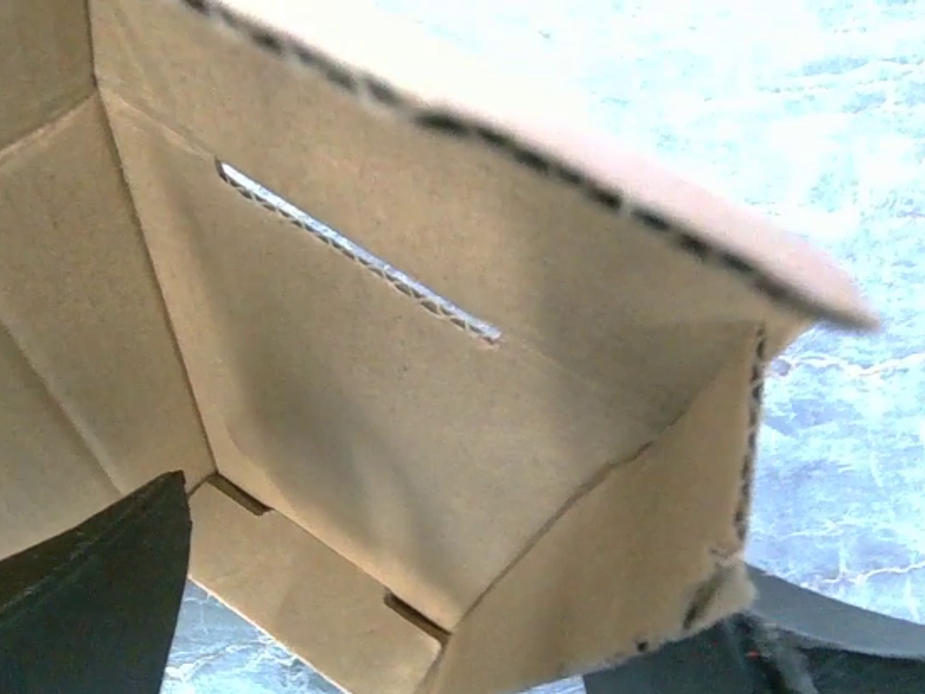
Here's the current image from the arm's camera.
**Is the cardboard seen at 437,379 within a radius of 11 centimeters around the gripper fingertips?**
yes

